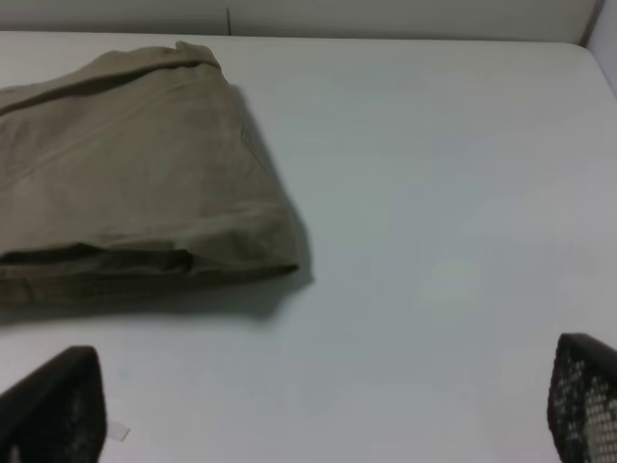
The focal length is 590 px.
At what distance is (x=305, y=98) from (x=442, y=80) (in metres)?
0.16

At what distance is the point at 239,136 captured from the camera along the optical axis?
51.3 centimetres

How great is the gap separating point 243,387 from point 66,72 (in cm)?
41.0

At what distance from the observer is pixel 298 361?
0.42 m

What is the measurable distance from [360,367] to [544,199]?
24.6 centimetres

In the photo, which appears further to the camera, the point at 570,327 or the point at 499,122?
the point at 499,122

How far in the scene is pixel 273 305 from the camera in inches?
17.70

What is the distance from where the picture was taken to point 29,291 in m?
0.42

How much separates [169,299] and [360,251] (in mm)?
158

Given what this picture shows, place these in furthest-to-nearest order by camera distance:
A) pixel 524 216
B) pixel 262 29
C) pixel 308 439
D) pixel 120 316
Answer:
pixel 262 29, pixel 524 216, pixel 120 316, pixel 308 439

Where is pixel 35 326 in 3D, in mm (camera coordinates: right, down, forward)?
(-200, 68, 430)

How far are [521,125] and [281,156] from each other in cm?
24.9

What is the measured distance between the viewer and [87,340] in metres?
0.42

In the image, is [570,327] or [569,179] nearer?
[570,327]

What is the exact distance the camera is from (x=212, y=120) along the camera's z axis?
20.61 inches

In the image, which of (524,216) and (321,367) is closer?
(321,367)

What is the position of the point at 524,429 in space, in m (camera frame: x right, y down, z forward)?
(0.142, 0.131, 0.393)

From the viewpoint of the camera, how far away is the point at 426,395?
0.41 m

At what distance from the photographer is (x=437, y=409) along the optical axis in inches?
15.76

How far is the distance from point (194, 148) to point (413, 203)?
19.7cm

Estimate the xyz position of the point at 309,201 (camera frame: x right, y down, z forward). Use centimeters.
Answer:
(-0.1, -2.8, 52.3)

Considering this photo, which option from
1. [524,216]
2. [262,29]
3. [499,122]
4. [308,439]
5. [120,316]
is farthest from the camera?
[262,29]

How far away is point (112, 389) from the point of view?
40.1cm
